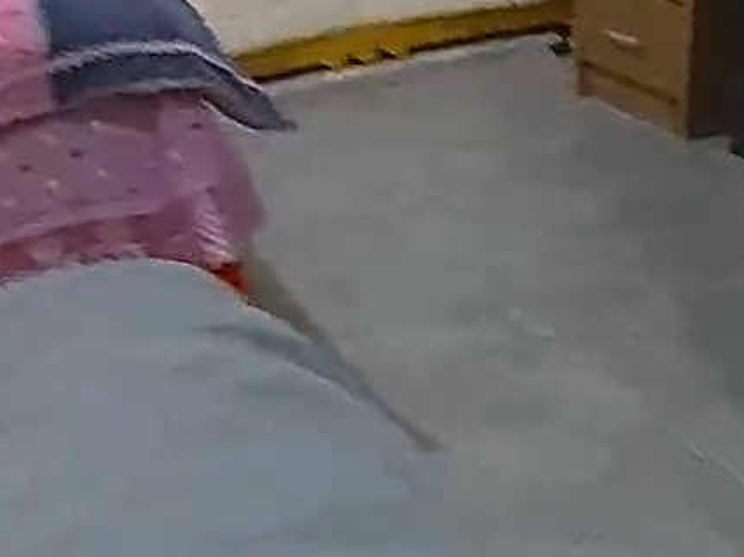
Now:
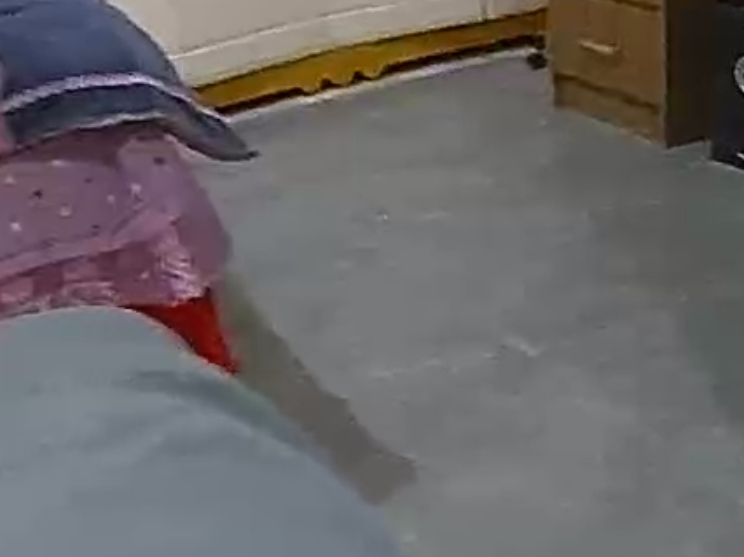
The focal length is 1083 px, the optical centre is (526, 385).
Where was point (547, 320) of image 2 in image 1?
[564, 303]
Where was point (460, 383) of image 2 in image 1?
[477, 360]
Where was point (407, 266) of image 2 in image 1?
[428, 244]
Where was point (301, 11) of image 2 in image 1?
out of view
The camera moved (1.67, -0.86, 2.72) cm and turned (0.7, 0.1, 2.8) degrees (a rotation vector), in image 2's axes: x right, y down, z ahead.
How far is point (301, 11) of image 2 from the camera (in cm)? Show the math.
Same point in image 1: out of view, so can't triangulate
Depth by eye ≈ 245.4 cm
